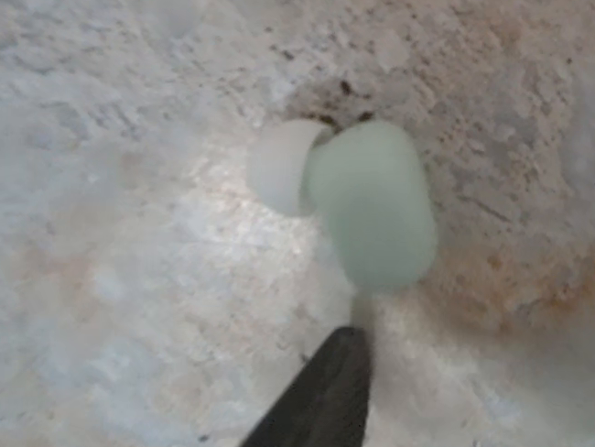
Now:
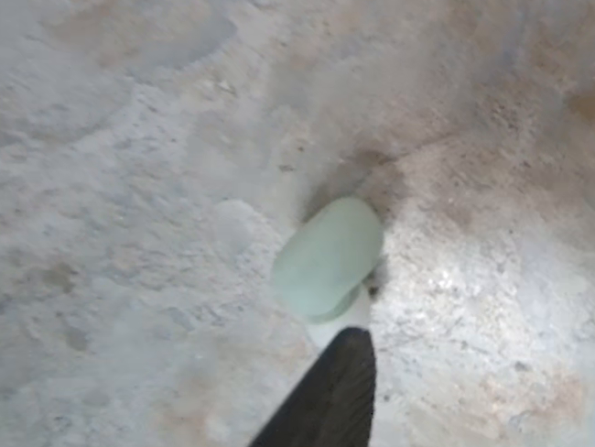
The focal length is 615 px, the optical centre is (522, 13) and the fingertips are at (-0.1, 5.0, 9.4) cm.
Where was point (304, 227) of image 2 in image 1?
[282, 12]
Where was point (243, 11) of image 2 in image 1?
out of view
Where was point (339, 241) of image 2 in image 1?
[331, 40]
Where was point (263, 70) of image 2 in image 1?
out of view
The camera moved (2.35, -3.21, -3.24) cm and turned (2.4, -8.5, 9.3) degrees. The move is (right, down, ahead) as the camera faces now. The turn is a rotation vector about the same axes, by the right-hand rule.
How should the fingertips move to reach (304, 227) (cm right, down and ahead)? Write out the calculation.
Match in image 1: (282, 12)
Lens distortion: small, but non-square pixels can throw off triangulation
Estimated depth ~ 11.7 cm
Right of the camera ~ -4.1 cm
Down from the camera ~ 3.8 cm
Offset = (right, down, depth) - fingertips = (-4.1, 3.8, 11.7) - (-0.1, 5.0, 9.4) = (-4.0, -1.2, 2.3) cm
Between the fingers? no
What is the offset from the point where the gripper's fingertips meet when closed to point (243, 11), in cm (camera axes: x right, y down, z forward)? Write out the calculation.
Match in image 1: out of view, so can't triangulate
Estimated depth ~ 11.7 cm
Right of the camera = (x - centre x) * depth / focal length = (243 - 522) * 11.7 / 615 = -5.3 cm
Down from the camera = (y - centre y) * depth / focal length = (11 - 13) * 11.7 / 615 = 0.0 cm
Offset = (right, down, depth) - fingertips = (-5.3, 0.0, 11.7) - (-0.1, 5.0, 9.4) = (-5.2, -5.0, 2.3) cm
Between the fingers? no
